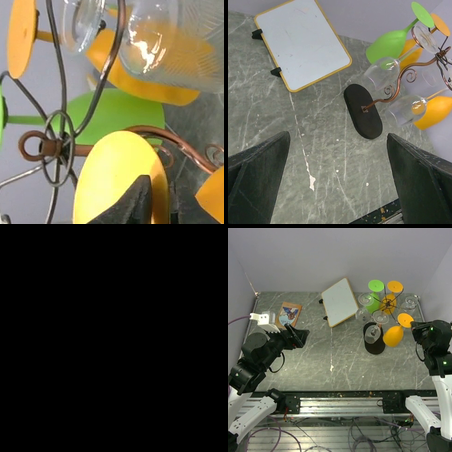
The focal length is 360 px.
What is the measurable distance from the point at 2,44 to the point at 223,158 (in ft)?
1.343

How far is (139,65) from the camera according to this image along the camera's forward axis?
0.225 metres

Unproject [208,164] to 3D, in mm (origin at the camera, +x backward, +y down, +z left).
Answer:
(-330, 50, -91)

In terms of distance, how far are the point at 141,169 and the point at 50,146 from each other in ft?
0.418

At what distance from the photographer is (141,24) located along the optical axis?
0.212 m

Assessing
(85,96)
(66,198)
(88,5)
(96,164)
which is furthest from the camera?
(66,198)

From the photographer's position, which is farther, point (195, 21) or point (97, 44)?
point (97, 44)

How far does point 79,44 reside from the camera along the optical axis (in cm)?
21.7

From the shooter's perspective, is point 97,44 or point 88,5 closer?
point 88,5

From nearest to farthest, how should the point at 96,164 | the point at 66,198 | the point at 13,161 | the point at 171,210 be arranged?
1. the point at 171,210
2. the point at 96,164
3. the point at 13,161
4. the point at 66,198

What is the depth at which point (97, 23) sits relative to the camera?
205mm

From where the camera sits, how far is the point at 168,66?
0.732ft

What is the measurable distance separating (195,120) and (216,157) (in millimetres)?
92

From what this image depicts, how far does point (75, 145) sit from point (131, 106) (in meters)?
0.125

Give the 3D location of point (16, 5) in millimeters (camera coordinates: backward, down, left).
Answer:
(-316, -85, 75)

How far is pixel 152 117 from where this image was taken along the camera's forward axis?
0.388 m

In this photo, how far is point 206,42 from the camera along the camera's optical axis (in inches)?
8.61

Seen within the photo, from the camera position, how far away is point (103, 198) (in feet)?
0.557

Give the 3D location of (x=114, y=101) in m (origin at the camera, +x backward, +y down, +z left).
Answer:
(-0.376, -0.010, -0.003)

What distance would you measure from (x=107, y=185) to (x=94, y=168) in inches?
0.58

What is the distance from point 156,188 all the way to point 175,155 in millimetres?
527

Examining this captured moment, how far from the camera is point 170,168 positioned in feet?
2.172
